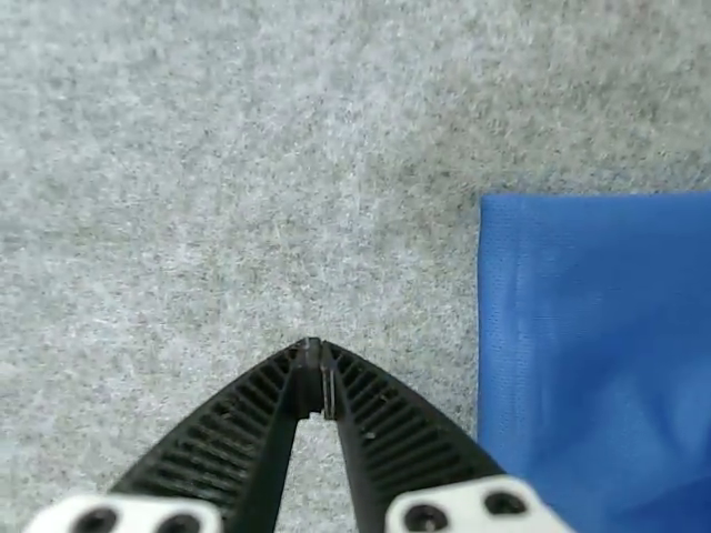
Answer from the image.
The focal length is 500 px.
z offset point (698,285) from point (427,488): 3.1 in
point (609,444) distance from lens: 6.7 in
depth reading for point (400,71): 6.0 in
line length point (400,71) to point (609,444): 5.5 in
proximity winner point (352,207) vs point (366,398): Point (366,398)
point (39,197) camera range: 6.4 in
